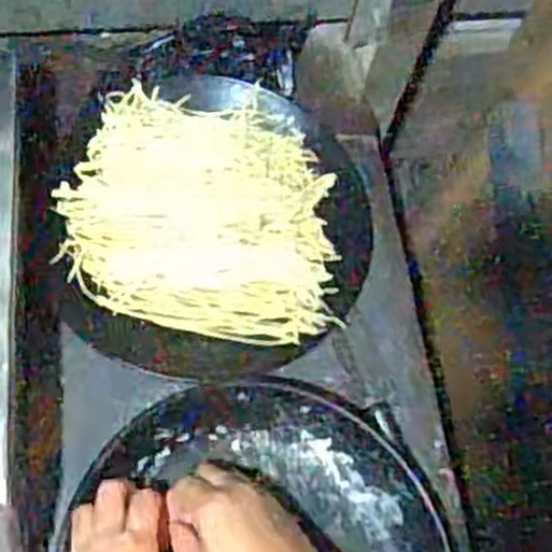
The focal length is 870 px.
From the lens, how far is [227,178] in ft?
2.322

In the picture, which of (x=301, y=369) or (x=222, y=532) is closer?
(x=222, y=532)

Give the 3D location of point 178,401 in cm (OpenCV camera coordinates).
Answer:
(-7.2, 8.9, 64.9)

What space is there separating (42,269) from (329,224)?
23.7 cm

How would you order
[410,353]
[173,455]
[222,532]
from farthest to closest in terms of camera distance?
[410,353]
[173,455]
[222,532]

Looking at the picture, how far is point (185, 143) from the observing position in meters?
0.713

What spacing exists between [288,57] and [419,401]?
11.86 inches

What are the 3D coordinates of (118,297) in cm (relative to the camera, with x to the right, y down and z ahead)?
(-12.3, 1.7, 68.0)

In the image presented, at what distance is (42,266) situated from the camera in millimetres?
677

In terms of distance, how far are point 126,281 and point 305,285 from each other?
139 mm

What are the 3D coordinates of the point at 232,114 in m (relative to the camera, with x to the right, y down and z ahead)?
(-0.037, -0.138, 0.737)

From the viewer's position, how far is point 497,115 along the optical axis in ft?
2.418

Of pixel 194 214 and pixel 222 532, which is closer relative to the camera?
pixel 222 532

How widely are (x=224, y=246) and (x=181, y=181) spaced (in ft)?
0.216

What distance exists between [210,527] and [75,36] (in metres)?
0.414

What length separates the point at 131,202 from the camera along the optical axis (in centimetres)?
70.0

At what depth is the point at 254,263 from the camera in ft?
2.276

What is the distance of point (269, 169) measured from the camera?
2.361ft

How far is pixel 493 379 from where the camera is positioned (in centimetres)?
66.6

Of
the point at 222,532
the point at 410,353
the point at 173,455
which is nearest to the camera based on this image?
the point at 222,532

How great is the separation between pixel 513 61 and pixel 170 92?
0.927 feet

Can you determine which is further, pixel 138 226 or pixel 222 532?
pixel 138 226

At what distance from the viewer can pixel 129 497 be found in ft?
1.885
